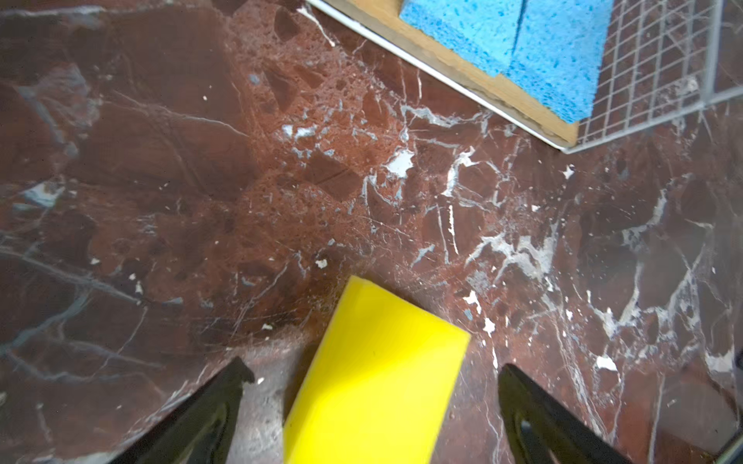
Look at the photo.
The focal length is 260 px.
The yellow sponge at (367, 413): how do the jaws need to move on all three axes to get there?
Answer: 0.0 cm left, then 3.8 cm down, then 1.2 cm forward.
